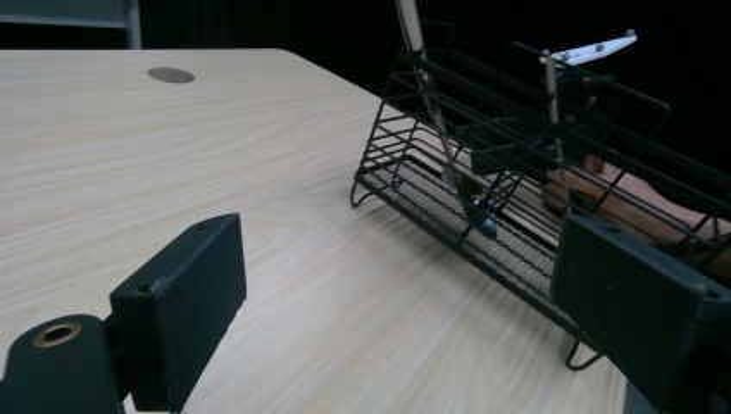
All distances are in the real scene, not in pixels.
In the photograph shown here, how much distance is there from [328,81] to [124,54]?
0.261 metres

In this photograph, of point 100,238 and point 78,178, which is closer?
point 100,238

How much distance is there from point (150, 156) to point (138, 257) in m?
0.115

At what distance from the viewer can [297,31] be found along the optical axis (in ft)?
5.303

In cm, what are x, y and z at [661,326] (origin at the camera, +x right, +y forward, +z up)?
(5.2, 6.6, -2.1)

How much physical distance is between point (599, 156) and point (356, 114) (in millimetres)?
339

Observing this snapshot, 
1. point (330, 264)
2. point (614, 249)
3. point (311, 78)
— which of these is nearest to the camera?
point (614, 249)

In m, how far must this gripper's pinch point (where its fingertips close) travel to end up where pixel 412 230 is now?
0.199

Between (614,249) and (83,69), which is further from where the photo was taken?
(83,69)

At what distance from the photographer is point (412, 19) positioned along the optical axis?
0.221 m

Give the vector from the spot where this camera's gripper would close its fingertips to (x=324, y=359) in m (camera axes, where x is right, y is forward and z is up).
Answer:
(-0.031, 0.081, -0.072)

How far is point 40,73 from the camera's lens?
359mm

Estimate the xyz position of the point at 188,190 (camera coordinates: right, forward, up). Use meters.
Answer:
(-0.130, 0.275, 0.012)

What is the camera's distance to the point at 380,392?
188 millimetres

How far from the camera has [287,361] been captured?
0.619 ft

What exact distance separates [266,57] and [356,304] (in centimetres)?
48.0

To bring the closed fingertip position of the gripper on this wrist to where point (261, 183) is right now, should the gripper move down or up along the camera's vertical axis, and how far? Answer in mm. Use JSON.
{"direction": "up", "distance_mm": 27}

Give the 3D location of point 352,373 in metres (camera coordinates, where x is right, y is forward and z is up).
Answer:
(-0.007, 0.193, -0.086)

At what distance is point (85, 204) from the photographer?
0.778ft

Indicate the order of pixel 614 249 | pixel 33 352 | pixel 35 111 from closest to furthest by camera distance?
pixel 33 352 → pixel 614 249 → pixel 35 111

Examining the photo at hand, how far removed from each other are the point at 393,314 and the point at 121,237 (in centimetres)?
17.2

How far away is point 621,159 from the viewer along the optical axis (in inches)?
7.11

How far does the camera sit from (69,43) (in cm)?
199.4

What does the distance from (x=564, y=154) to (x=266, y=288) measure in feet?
0.982

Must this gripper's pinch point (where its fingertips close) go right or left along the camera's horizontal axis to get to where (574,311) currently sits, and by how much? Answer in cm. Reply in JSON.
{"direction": "right", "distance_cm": 4.0}

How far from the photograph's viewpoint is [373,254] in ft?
0.894

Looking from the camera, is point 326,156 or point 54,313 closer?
point 54,313
